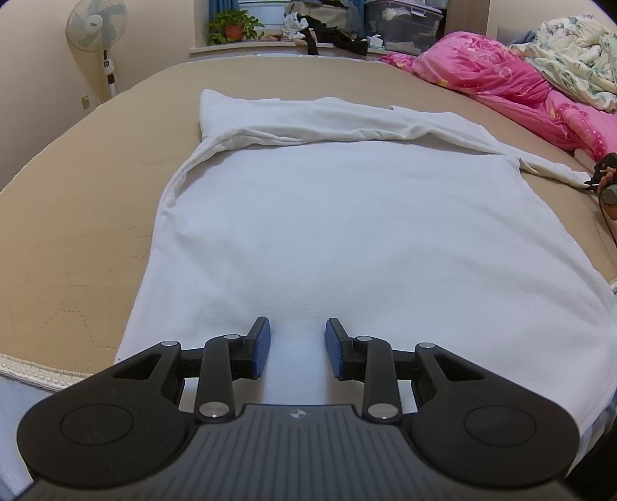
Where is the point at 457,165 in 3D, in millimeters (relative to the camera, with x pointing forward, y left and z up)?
(321, -198, 126)

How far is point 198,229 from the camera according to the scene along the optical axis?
0.653 ft

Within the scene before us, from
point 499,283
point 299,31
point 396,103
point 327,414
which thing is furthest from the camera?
point 299,31

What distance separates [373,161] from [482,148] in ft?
0.732

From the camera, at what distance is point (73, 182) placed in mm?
278

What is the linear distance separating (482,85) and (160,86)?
1.158 meters

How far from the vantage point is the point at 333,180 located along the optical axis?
26.3cm

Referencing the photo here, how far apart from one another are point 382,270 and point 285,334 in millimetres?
77

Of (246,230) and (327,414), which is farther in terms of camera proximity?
(246,230)

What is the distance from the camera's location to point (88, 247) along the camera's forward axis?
0.194m

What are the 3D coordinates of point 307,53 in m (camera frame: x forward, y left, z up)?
(1.647, -0.038, 1.459)

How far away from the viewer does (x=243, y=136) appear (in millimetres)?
303

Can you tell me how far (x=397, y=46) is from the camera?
168.0 centimetres

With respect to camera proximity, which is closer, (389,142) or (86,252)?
(86,252)

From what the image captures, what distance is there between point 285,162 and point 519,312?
0.249 meters

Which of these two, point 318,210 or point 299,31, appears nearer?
point 318,210

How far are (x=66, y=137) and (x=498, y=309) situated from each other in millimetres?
747

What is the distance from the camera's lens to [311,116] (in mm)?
352

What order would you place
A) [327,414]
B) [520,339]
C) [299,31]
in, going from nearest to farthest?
[327,414]
[520,339]
[299,31]

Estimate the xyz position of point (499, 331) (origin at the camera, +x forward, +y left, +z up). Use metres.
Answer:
(0.152, -0.126, -0.042)

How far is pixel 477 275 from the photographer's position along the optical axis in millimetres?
186

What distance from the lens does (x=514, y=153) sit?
1.297 feet

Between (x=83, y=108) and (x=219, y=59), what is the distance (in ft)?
3.715
